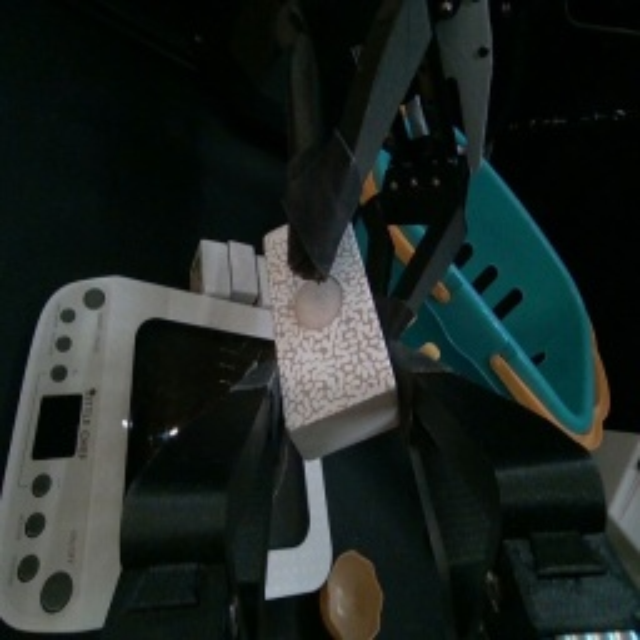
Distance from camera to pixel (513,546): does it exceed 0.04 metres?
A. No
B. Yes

B

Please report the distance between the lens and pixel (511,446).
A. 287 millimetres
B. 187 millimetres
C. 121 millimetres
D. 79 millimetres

D

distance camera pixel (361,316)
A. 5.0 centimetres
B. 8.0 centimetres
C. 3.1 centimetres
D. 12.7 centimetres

D

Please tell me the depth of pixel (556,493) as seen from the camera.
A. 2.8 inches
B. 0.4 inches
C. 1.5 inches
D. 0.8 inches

A

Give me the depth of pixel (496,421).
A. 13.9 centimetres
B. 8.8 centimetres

B

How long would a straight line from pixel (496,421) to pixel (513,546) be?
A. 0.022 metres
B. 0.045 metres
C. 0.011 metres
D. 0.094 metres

A

